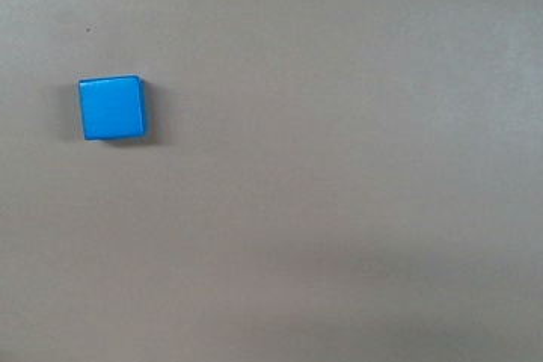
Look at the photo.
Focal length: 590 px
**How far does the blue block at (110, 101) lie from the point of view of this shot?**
That's 47.8 centimetres.

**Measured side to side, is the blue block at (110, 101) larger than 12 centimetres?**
nope

